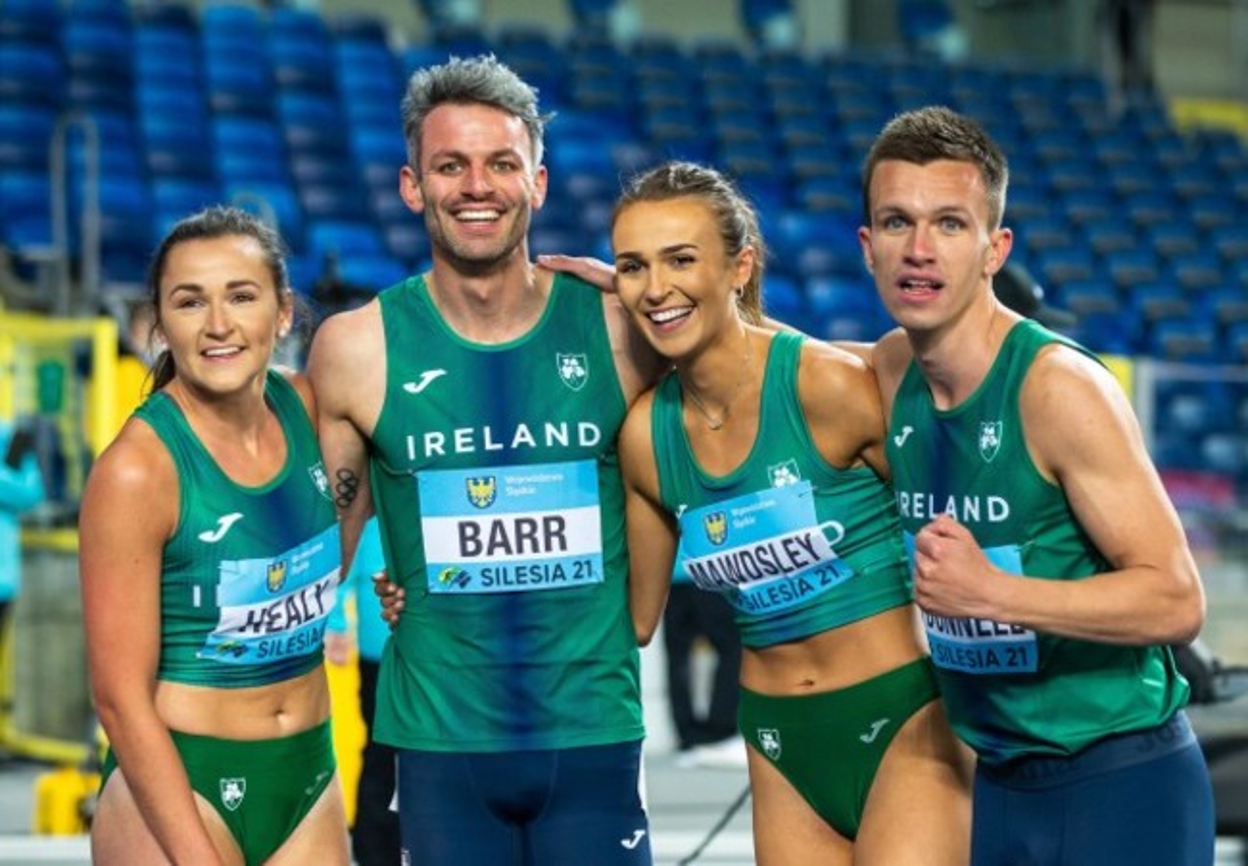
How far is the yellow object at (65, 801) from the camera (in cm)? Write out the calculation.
Edges: (67, 766), (67, 836)
Actual size ~ 21.6 cm
Apparent size = 836 - 766 = 70 px
Focal length ~ 2080 px
Distance = focal length * actual size / apparent size = 2080 * 21.6 / 70 = 641.8 cm
